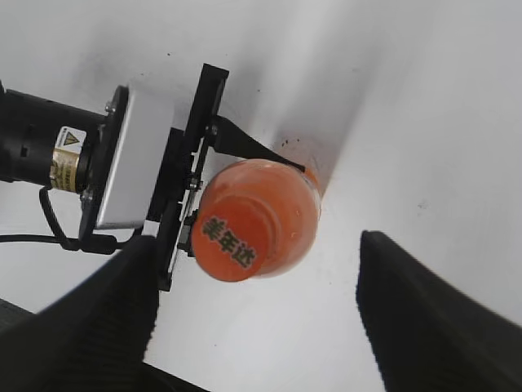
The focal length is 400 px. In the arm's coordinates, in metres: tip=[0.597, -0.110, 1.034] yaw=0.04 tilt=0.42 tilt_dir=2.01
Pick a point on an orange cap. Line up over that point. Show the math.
Orange cap: pixel (232, 232)
Where the gripper would land: (267, 251)
Gap right in the picture ≈ -0.012 m
Gap up in the picture ≈ 0.006 m
Picture right, in the arm's axes = (cos(yaw), sin(yaw)) = (cos(0.04), sin(0.04)) = (0.999, 0.040)
Picture up, in the arm's axes = (-sin(yaw), cos(yaw)) = (-0.040, 0.999)
Move = gap right * picture right + gap up * picture up = -0.012 * (0.999, 0.040) + 0.006 * (-0.040, 0.999) = (-0.012, 0.006) m
New position = tip + move = (0.597, -0.110) + (-0.012, 0.006) = (0.585, -0.104) m
Length of the move = sqrt((-0.012)^2 + 0.006^2) = 0.013 m
Lined up before moving (within 0.02 m)? 0.013 < 0.02, so yes
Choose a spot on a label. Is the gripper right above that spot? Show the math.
Label: pixel (71, 138)
Where the gripper would land: (267, 251)
Gap right in the picture ≈ -0.134 m
Gap up in the picture ≈ 0.048 m
Picture right, in the arm's axes = (cos(yaw), sin(yaw)) = (cos(0.04), sin(0.04)) = (0.999, 0.040)
Picture up, in the arm's axes = (-sin(yaw), cos(yaw)) = (-0.040, 0.999)
Move = gap right * picture right + gap up * picture up = -0.134 * (0.999, 0.040) + 0.048 * (-0.040, 0.999) = (-0.136, 0.043) m
New position = tip + move = (0.597, -0.110) + (-0.136, 0.043) = (0.461, -0.067) m
Length of the move = sqrt((-0.136)^2 + 0.043^2) = 0.143 m
Lined up (within 0.02 m)? 0.143 >= 0.02, so no
